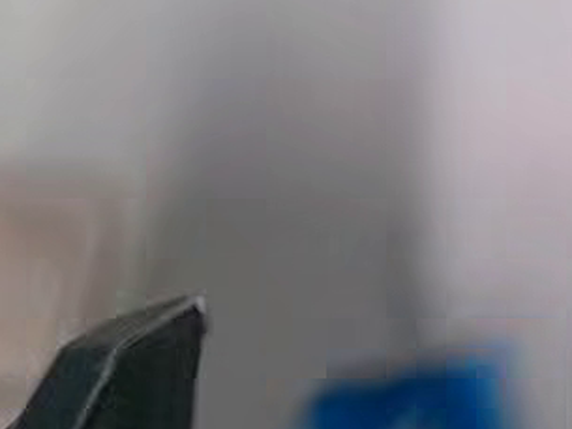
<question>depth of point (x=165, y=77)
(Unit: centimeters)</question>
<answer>Maybe 16.2 cm.</answer>
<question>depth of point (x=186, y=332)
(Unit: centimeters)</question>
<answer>Maybe 9.5 cm.</answer>
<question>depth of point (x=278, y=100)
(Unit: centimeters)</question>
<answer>Maybe 15.3 cm.</answer>
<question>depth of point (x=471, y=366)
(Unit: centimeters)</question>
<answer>Maybe 12.0 cm.</answer>
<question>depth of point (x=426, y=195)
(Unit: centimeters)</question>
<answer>Maybe 13.7 cm.</answer>
